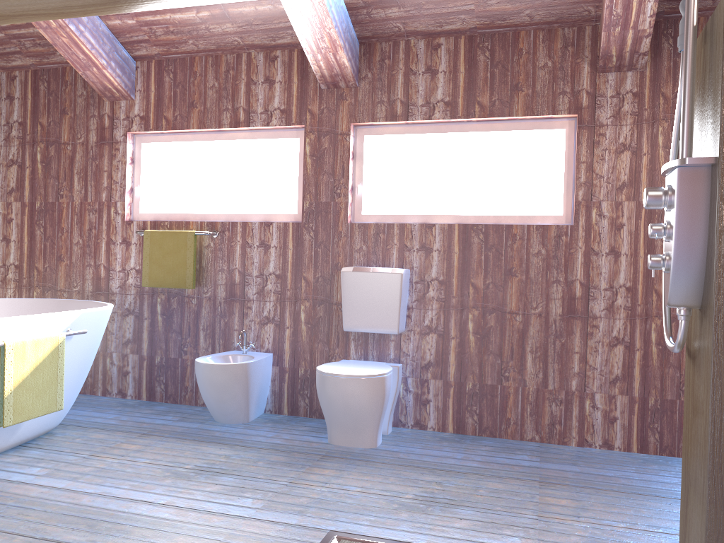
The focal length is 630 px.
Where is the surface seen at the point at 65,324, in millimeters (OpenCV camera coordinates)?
(-1417, 255, 2996)

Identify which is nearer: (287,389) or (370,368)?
(370,368)

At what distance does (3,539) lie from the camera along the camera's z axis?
6.63ft

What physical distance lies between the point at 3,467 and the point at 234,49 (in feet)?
8.55

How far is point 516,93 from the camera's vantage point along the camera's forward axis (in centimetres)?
339

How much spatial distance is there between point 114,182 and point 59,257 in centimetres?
66

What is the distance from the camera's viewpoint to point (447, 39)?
3.50 meters

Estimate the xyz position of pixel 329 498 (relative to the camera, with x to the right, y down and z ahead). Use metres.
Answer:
(-0.13, 0.89, 2.46)

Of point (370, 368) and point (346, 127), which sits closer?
point (370, 368)

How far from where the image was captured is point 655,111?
125 inches

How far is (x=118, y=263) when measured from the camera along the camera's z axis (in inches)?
163

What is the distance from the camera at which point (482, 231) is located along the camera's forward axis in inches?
135

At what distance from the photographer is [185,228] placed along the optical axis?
399 centimetres

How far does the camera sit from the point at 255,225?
12.6 feet

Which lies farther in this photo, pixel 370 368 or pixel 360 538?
pixel 370 368

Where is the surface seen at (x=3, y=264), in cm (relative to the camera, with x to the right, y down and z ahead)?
(-253, -5, 443)

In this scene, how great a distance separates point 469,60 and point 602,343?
1.69 meters

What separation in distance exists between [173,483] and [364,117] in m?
2.21

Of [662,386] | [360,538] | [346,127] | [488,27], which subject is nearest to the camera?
[360,538]

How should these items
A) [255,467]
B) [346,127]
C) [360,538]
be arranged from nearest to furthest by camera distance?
1. [360,538]
2. [255,467]
3. [346,127]

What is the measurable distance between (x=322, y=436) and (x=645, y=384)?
1688 mm

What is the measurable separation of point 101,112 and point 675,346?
389 cm

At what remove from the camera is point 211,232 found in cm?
387
